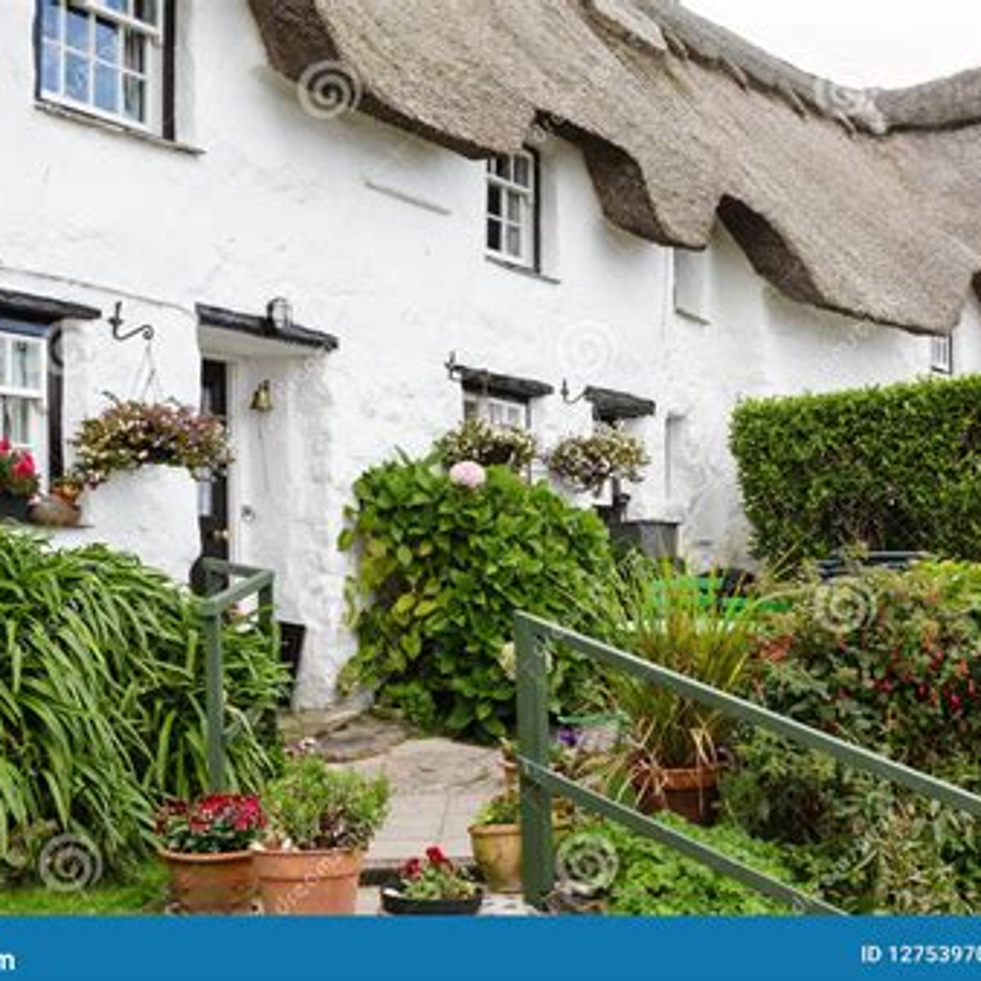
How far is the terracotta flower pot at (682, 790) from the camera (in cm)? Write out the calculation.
Edge pixels: (633, 781), (719, 781)
Real size ~ 33.4 cm
Size in pixels = 719 - 633 = 86 px
Focal length ~ 1470 px
Depth = focal length * real size / size in pixels = 1470 * 33.4 / 86 = 570.9 cm
